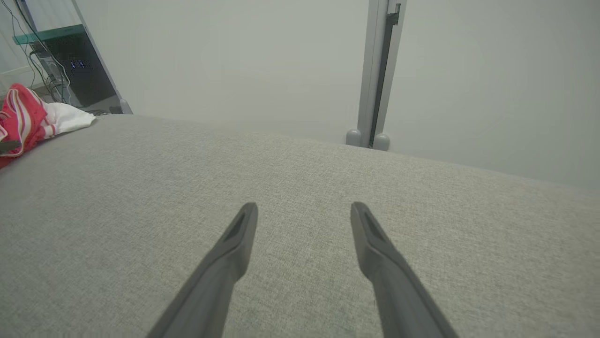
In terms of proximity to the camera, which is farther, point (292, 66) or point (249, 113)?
point (249, 113)

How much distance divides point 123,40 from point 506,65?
1077 mm

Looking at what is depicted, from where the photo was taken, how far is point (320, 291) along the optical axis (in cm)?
14.2

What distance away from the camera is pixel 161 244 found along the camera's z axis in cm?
17.6

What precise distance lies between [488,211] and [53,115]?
2.116 ft

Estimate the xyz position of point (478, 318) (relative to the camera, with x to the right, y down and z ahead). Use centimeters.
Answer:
(10.1, 7.3, 12.6)

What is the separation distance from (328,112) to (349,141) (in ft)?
0.315

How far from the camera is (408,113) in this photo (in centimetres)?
53.3

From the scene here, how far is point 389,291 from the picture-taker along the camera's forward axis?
67 mm

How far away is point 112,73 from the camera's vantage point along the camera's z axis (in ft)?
2.893

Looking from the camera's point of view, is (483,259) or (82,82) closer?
(483,259)

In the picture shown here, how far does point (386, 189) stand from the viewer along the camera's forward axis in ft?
0.724

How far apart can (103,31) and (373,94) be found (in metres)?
0.941

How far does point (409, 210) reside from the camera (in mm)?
196

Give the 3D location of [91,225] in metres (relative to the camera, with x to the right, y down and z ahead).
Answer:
(-0.181, 0.032, 0.197)

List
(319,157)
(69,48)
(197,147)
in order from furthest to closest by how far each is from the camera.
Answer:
(69,48), (197,147), (319,157)

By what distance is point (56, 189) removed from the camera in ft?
0.802

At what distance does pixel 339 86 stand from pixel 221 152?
1.297 feet

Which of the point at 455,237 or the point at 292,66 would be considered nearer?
the point at 455,237

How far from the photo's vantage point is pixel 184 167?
10.38 inches

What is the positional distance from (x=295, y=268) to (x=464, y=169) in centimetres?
22.7

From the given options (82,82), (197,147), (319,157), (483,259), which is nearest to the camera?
(483,259)

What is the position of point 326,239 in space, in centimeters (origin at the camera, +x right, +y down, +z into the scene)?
(2.0, 3.8, 17.3)
